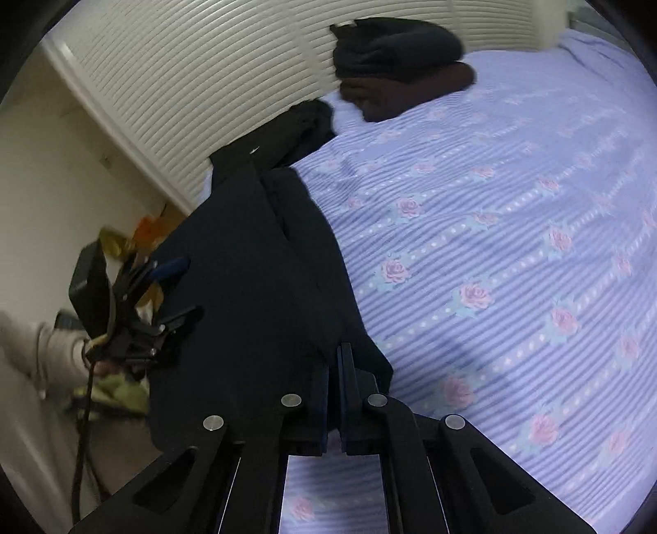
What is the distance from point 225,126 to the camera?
91.4 cm

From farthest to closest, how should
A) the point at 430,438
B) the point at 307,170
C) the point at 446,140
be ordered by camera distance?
the point at 307,170 → the point at 446,140 → the point at 430,438

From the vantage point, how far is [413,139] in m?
0.278

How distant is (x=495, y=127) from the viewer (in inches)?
8.96

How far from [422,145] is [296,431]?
1.035 ft

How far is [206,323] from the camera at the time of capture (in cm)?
22.8

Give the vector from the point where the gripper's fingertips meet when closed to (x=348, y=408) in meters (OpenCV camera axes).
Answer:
(0.004, 0.006, -0.053)

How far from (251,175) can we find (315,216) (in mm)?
113

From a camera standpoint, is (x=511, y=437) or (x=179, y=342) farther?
(x=179, y=342)

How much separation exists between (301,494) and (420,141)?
394mm

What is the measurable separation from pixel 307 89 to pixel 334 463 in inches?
49.87

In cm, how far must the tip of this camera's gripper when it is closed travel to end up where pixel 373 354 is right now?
3.6

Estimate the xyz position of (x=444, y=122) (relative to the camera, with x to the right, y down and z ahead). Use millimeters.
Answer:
(155, -219, 272)

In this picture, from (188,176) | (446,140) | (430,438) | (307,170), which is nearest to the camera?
(430,438)

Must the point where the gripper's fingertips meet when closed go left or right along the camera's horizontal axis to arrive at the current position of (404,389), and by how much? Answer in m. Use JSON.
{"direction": "right", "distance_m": 0.047}

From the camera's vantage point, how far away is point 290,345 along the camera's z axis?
0.593 ft

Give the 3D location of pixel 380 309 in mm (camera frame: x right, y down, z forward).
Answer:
(38, 22, 190)

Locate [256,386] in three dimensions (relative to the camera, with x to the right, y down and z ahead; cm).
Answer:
(-5.8, 8.1, 17.6)

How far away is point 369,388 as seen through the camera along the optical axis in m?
0.088

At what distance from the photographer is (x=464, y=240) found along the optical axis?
182 millimetres

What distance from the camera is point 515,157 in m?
0.193

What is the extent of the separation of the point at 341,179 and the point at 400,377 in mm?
239

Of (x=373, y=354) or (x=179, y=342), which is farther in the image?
(x=179, y=342)

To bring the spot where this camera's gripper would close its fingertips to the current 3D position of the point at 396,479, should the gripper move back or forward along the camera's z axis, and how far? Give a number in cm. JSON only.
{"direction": "back", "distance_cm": 8.5}

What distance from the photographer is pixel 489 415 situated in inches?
4.62

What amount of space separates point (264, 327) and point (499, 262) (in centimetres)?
19.3

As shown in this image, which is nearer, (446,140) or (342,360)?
(342,360)
